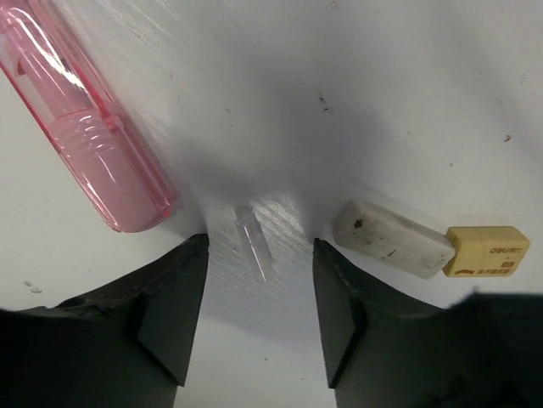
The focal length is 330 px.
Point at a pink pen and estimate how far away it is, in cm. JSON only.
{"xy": [44, 61], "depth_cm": 10.0}
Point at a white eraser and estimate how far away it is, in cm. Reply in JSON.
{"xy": [370, 229], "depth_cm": 13.8}
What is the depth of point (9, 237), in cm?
14.2
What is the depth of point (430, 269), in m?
0.152
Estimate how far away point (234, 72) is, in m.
0.112
